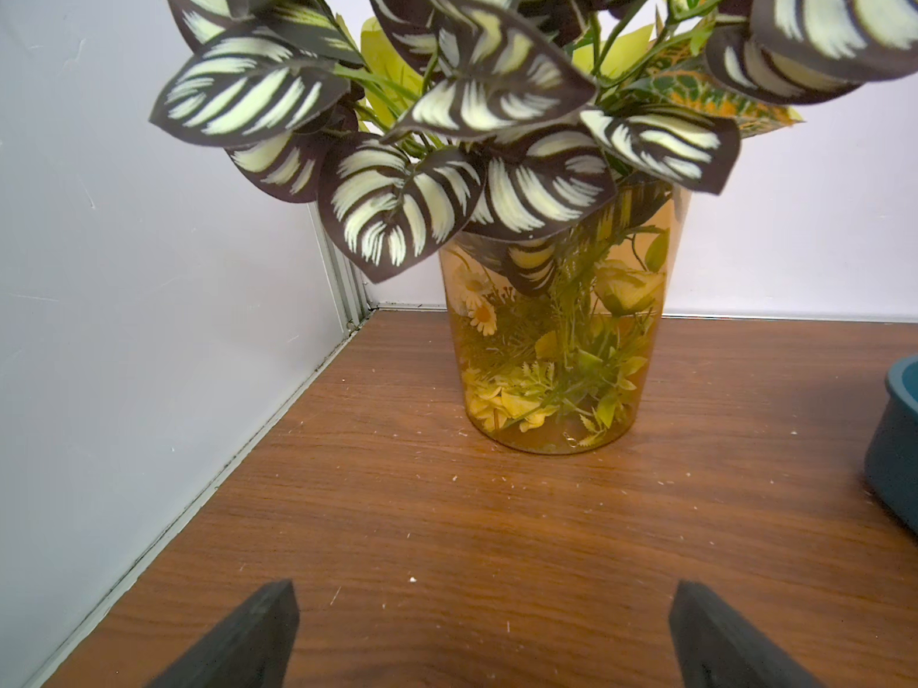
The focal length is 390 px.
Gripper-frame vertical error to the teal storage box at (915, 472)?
It's 4.8cm down in the gripper's frame.
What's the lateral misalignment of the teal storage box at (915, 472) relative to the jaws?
Maybe 22.8cm right.
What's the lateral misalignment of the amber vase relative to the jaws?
Maybe 4.7cm right.
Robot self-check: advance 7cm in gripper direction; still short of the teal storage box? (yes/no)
Yes
